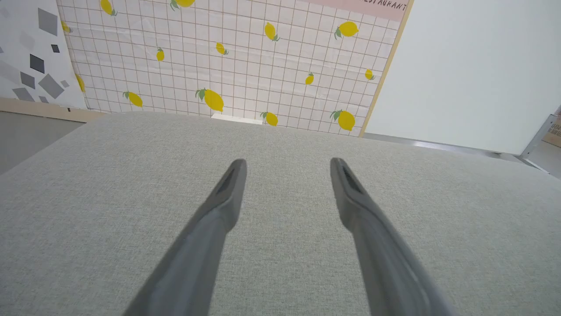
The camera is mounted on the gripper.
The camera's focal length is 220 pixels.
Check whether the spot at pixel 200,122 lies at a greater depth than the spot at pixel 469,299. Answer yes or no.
yes
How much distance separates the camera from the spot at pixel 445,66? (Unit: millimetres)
I'd estimate 1008 mm.
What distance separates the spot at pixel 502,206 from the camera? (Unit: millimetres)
Around 316 mm.
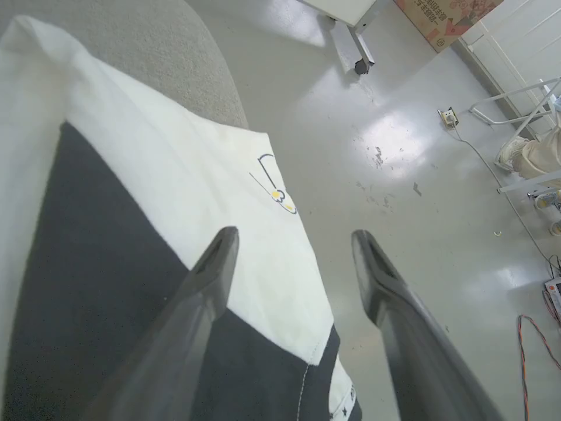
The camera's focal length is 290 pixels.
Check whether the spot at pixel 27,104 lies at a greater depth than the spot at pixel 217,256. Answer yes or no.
yes
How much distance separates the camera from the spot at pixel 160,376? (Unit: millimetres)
I'd estimate 58 mm.
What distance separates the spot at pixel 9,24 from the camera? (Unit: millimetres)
Around 160 mm.
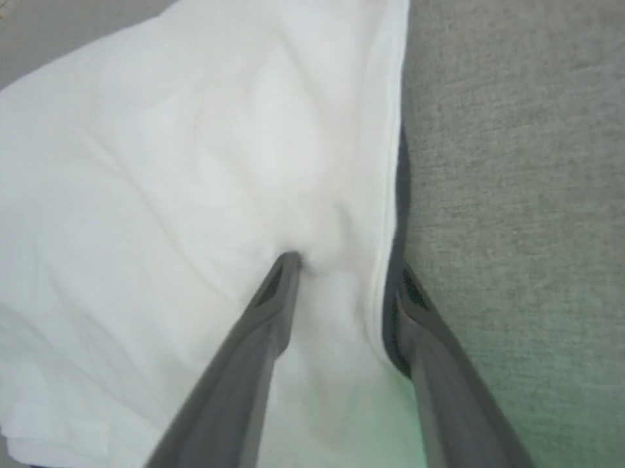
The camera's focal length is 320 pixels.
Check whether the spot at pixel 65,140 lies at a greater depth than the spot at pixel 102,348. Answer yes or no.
yes
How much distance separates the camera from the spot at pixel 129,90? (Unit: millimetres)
I'd estimate 151 mm.
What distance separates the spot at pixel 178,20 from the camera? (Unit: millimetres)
Around 144 mm.
